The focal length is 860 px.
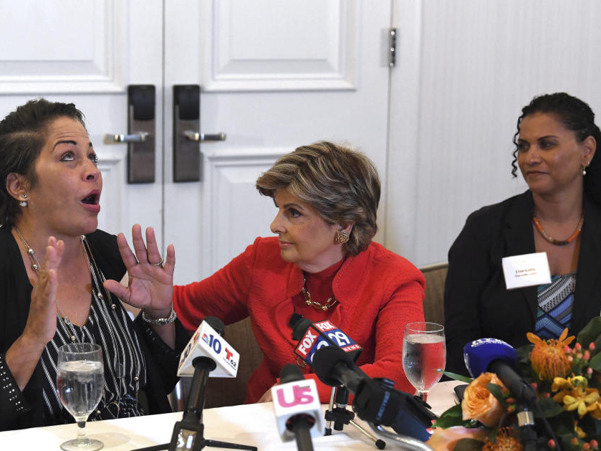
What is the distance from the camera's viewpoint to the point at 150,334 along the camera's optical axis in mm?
2249

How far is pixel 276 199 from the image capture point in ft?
7.68

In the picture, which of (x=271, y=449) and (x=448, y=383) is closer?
(x=271, y=449)

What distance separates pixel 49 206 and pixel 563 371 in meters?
1.30

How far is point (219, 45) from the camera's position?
350 cm

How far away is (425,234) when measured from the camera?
13.2 ft

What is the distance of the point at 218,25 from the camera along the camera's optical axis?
11.4 feet

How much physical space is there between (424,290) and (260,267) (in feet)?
1.84

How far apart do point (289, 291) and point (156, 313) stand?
0.36 metres

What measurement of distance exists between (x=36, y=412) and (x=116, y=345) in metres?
0.29

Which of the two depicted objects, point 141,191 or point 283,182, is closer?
point 283,182

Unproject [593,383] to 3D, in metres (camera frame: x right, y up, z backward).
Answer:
(0.49, -0.26, -1.43)

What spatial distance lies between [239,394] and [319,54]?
5.73ft

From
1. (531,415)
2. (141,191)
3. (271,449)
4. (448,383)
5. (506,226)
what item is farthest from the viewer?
(141,191)

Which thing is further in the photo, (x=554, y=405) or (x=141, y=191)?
(x=141, y=191)

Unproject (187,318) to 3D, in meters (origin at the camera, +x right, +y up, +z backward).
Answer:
(-0.32, -0.27, -2.44)

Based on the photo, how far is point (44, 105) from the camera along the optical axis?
7.19 feet

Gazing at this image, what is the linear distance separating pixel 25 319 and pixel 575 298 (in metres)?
1.69

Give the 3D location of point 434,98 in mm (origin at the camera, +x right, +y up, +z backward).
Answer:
(613, 581, -3927)

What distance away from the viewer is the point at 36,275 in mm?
2110

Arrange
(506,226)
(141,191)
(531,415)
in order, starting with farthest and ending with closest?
(141,191), (506,226), (531,415)

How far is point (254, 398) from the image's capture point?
2340 millimetres

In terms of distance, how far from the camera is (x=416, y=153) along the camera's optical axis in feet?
12.9
